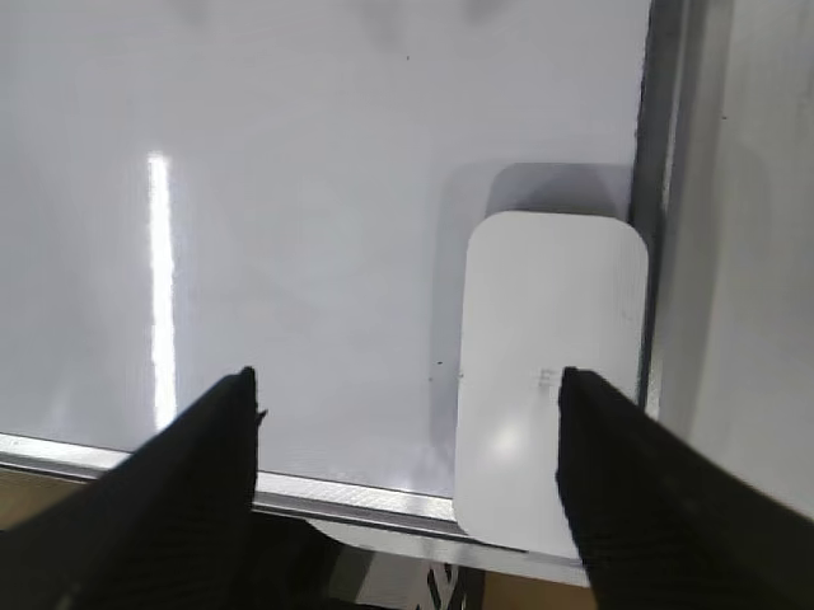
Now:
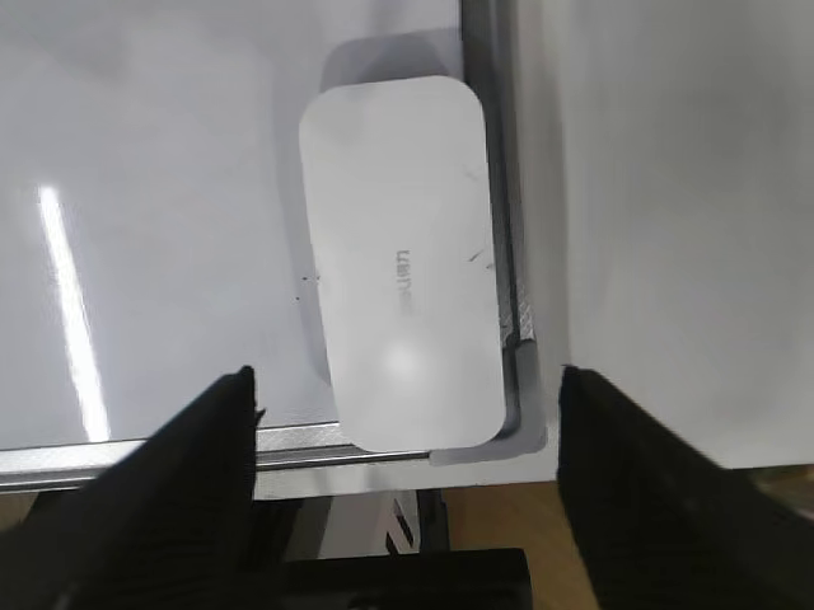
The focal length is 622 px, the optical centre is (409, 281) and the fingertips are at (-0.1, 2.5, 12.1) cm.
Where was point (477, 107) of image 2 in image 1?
[641, 256]
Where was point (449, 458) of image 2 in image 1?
[549, 559]
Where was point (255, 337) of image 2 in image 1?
[384, 405]
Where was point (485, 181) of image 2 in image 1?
[638, 324]
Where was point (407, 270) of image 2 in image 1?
[547, 388]
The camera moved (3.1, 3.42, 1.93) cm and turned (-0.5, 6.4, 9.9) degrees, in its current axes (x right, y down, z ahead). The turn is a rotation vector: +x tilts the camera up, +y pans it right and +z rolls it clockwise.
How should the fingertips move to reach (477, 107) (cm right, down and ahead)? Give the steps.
Match in image 1: (641, 256)
Lens distortion: small
With the camera's turn undone = (641, 256) rotated by (0.5, -6.4, -9.9) degrees = (557, 219)
Shift in y = 219 - 107 = 112 px
Pixels from centre = 219 - 281 = -62 px
Depth = (focal length · move down - pixels from centre · move ahead) / shift = (622 · 3.42 - (-62) · 1.93) / 112 = (2127.24 - (-119.66)) / 112 = 2246.9 / 112 = 20.1 cm
Right of the camera = (x - centre x) · depth / focal length = (477 - 409) · 20.1 / 622 = 2.2 cm
Down from the camera = (y - centre y) · depth / focal length = (107 - 281) · 20.1 / 622 = -5.6 cm
From the fingertips = (right, down, depth) - fingertips = (2.2, -5.6, 20.1) - (-0.1, 2.5, 12.1) = (2.3, -8.1, 8.0) cm
Is that point where the fingertips would close? no
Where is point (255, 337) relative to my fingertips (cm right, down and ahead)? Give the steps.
Match in image 1: (384, 405)
Lens distortion: small
With the camera's turn undone = (384, 405) rotated by (0.5, -6.4, -9.9) degrees = (336, 409)
Shift in x = 336 - 255 = 81 px
Pixels from centre = 336 - 409 = -73 px
Depth = (focal length · move right - pixels from centre · move ahead) / shift = (622 · 3.1 - (-73) · 1.93) / 81 = (1928.2 - (-140.89)) / 81 = 2069.09 / 81 = 25.5 cm
Right of the camera = (x - centre x) · depth / focal length = (255 - 409) · 25.5 / 622 = -6.3 cm
Down from the camera = (y - centre y) · depth / focal length = (337 - 281) · 25.5 / 622 = 2.3 cm
From the fingertips = (right, down, depth) - fingertips = (-6.3, 2.3, 25.5) - (-0.1, 2.5, 12.1) = (-6.2, -0.2, 13.4) cm
Is that point where the fingertips would close? no
